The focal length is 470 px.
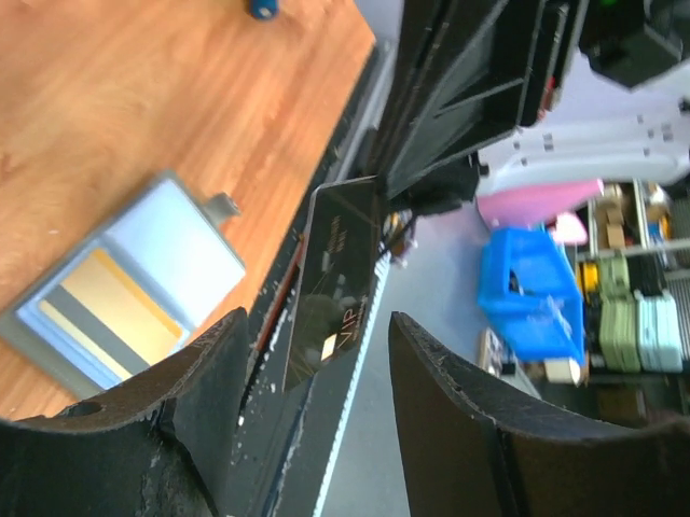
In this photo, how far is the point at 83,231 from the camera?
0.975ft

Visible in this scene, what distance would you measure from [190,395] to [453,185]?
1.412 feet

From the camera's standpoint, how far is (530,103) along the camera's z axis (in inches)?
8.19

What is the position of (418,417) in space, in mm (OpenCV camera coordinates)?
(16, 35, 103)

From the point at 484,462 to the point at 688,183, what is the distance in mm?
504

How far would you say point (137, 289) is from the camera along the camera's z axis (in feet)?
1.016

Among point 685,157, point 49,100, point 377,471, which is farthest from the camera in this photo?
point 377,471

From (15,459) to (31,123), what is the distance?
31.5 centimetres

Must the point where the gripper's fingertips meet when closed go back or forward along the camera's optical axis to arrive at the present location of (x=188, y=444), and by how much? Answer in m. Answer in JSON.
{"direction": "back", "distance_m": 0.073}

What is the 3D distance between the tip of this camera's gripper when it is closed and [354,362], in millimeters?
366

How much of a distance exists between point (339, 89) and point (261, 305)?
0.304m

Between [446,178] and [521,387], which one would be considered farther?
[521,387]

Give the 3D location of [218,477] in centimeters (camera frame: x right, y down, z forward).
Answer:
(-2.8, 4.9, 10.1)

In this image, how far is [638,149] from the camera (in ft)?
1.463

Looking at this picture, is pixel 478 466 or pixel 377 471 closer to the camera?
pixel 478 466

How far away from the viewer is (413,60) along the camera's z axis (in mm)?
179

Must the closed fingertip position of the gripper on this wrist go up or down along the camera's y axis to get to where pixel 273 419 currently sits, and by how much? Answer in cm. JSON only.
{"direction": "down", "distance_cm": 12.1}

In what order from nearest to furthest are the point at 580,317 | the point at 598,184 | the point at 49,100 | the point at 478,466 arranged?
the point at 478,466
the point at 49,100
the point at 598,184
the point at 580,317

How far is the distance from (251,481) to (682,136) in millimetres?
490

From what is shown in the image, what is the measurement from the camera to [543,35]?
0.625ft

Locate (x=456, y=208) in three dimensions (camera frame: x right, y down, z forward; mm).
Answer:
(119, -54, 506)

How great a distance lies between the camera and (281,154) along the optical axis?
47.0 cm

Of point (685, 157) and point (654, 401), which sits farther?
point (654, 401)

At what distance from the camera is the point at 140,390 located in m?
0.079

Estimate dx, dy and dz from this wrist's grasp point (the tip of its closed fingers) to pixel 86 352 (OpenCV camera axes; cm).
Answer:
(-15.0, 3.9, 12.8)

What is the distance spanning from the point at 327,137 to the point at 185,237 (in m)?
0.261

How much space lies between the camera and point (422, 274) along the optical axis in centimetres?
66.5
